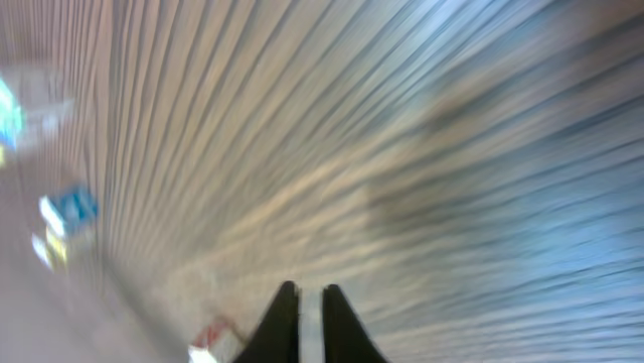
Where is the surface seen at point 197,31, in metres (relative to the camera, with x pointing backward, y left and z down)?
(-0.130, 0.049, -0.059)

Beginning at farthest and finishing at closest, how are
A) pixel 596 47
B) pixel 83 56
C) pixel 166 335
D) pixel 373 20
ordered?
pixel 166 335
pixel 83 56
pixel 373 20
pixel 596 47

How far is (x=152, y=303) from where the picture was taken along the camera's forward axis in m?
0.347

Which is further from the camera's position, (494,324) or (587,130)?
(494,324)

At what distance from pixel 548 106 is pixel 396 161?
4.5 centimetres

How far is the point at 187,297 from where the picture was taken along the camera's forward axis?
11.18 inches

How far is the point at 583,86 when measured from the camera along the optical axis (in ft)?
0.250

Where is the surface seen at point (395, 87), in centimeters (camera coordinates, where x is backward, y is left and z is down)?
(-10.0, -2.4, -2.8)

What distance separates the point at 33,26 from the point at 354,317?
9.93 inches

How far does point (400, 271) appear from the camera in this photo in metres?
0.136

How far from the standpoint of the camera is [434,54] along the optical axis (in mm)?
90

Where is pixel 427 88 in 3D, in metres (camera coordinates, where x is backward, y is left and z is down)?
(-0.095, -0.032, -0.027)

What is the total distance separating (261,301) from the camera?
0.703ft

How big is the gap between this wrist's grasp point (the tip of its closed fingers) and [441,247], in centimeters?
5.2

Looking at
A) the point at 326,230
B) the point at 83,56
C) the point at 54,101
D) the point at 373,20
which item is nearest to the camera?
the point at 373,20

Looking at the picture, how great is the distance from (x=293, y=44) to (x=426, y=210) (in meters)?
0.074

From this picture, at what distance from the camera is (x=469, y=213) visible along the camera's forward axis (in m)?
0.107

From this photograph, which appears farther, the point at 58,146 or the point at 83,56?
the point at 58,146

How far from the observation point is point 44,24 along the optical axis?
18.9cm

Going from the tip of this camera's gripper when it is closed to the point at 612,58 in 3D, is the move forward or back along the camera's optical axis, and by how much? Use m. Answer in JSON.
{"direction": "back", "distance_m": 0.023}

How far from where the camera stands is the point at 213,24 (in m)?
0.124

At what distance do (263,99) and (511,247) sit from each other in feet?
0.339

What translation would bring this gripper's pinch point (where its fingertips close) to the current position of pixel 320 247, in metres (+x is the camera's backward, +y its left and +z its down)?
(-0.061, -0.001, -0.003)

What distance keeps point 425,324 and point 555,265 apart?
63 mm

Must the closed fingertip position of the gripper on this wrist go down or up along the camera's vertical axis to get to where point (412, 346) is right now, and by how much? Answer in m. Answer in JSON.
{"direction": "down", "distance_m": 0.045}

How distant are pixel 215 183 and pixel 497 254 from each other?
0.444ft

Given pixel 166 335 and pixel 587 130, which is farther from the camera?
pixel 166 335
